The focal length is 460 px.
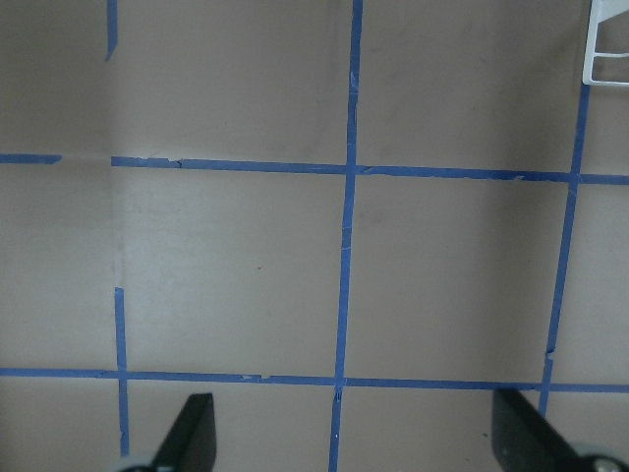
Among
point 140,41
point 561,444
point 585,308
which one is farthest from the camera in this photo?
point 585,308

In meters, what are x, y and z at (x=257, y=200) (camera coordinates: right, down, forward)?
(-0.062, -0.038, 0.486)

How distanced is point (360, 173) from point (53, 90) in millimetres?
325

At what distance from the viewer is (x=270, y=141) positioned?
475mm

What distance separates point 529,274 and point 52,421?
0.569m

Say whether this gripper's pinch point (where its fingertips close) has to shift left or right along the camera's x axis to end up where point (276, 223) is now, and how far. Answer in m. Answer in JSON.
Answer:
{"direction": "left", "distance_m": 0.055}

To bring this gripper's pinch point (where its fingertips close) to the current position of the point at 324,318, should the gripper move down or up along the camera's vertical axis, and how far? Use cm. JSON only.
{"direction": "down", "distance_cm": 3.4}

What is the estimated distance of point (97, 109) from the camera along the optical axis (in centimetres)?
46.8

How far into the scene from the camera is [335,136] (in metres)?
0.475

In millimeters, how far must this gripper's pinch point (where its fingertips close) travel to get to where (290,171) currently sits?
347

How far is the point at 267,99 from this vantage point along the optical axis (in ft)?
1.535

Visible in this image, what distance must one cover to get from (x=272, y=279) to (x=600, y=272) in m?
0.361

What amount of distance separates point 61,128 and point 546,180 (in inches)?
20.10

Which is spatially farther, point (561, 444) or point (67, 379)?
point (67, 379)

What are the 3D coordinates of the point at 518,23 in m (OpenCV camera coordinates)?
(0.202, -0.214, 0.457)

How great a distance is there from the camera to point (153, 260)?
1.629ft

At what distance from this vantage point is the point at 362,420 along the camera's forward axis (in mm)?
533

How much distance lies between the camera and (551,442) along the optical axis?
112 mm

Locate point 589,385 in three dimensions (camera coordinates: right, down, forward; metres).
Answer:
(0.316, 0.174, 0.528)

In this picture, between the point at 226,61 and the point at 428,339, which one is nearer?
the point at 226,61

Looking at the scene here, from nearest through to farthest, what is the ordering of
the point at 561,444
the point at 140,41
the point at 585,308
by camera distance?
the point at 561,444 → the point at 140,41 → the point at 585,308

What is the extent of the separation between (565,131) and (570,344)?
23.9cm

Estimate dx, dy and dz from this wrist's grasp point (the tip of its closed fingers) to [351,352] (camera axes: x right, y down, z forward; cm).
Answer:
(2.8, 7.4, 35.7)

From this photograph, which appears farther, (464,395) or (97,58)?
(464,395)

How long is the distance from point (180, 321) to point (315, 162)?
9.07 inches

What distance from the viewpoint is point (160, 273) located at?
19.65 inches

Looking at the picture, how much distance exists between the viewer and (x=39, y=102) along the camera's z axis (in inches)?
18.33
